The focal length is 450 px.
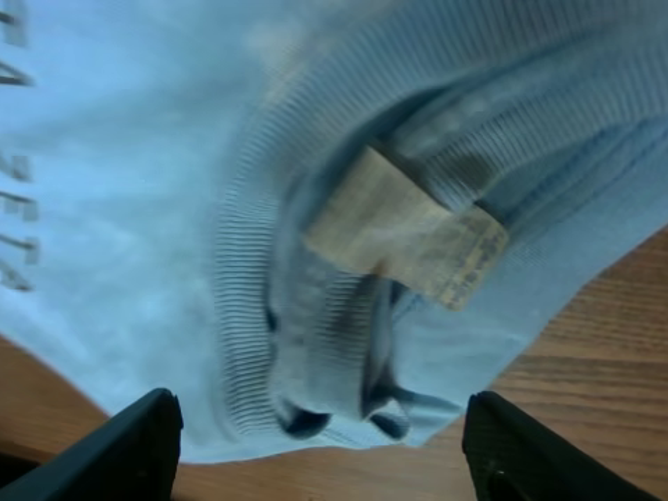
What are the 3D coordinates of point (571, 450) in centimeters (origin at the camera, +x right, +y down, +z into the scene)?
(3.5, 3.0, 6.8)

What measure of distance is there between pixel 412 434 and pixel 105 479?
0.128 meters

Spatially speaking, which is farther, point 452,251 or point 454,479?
point 454,479

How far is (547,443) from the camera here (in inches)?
2.72

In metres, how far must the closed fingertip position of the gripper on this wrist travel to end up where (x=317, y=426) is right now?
0.068

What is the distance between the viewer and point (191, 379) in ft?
0.523

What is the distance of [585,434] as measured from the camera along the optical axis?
18.4cm

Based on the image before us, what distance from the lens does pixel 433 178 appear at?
0.107 metres

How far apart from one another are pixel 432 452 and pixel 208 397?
11.6cm

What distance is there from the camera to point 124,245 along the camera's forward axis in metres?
0.148

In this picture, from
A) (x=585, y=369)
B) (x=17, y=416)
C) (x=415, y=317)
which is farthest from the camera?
(x=17, y=416)

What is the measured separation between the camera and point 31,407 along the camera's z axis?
0.296m

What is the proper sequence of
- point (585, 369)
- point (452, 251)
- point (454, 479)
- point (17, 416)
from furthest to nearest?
point (17, 416)
point (454, 479)
point (585, 369)
point (452, 251)

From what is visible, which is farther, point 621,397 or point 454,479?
point 454,479

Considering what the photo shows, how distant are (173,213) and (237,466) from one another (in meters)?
0.192

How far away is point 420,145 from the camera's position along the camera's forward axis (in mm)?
105

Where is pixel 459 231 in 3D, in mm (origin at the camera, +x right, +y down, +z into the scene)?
(32, -5, 117)

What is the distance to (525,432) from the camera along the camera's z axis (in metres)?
0.073

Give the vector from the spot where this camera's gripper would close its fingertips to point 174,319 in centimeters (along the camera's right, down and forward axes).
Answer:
(-5.2, -1.1, 5.9)

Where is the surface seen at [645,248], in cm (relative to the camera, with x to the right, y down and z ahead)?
(9.3, -0.1, 13.6)

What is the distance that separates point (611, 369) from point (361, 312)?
9.9 cm

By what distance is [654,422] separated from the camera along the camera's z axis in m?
0.172

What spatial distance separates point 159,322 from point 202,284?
26 millimetres

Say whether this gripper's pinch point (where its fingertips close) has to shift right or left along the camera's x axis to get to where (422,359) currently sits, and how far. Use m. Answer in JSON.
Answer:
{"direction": "right", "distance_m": 0.032}

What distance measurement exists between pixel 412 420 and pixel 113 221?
0.125 metres

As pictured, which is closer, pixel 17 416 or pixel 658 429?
pixel 658 429

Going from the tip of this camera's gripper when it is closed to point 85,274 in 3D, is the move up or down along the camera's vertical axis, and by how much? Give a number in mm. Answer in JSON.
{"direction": "up", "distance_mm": 26}
